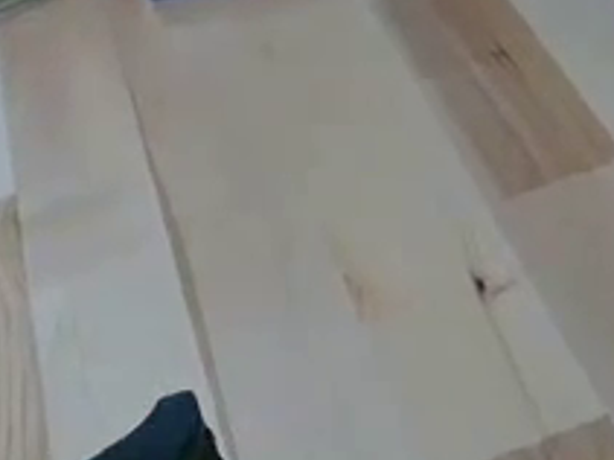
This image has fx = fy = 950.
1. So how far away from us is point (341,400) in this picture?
238 millimeters.
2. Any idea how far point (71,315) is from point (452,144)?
124 millimeters.
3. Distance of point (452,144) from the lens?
288 millimeters.
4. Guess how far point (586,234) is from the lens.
256 millimeters.
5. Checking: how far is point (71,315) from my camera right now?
274 millimeters.
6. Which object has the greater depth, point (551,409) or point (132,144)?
Point (132,144).
